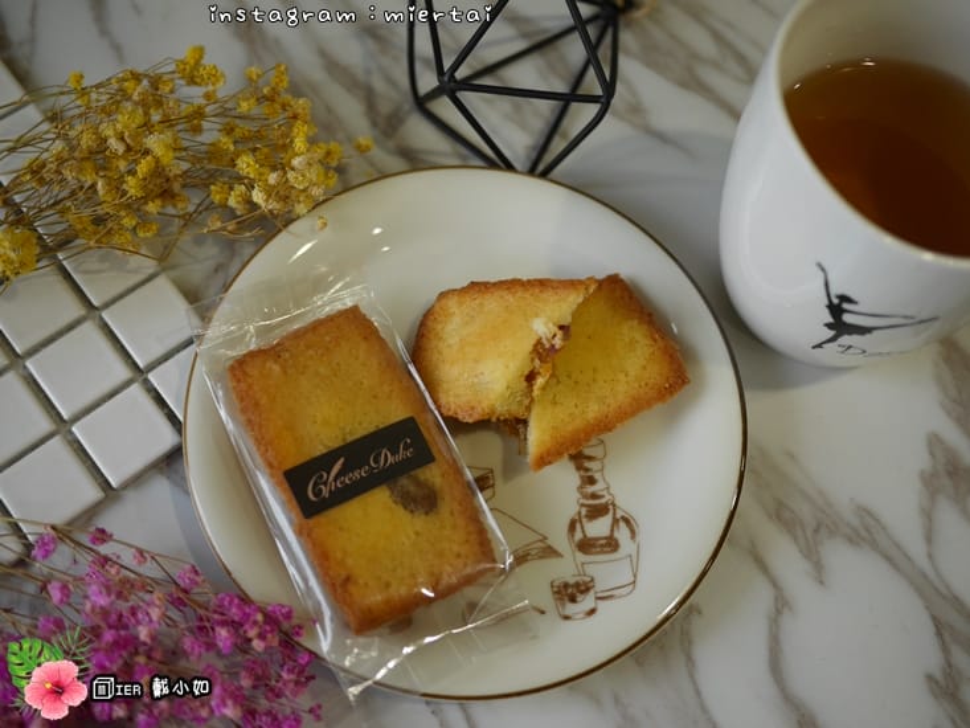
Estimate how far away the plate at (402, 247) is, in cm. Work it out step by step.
Opposite edges: (182, 426), (747, 429)
Actual size ≈ 16.6 cm
Apparent size = √((747 - 182)² + (429 - 426)²) = 565 px
Focal length ≈ 1120 px
Depth = focal length · actual size / apparent size = 1120 · 16.6 / 565 = 32.9 cm
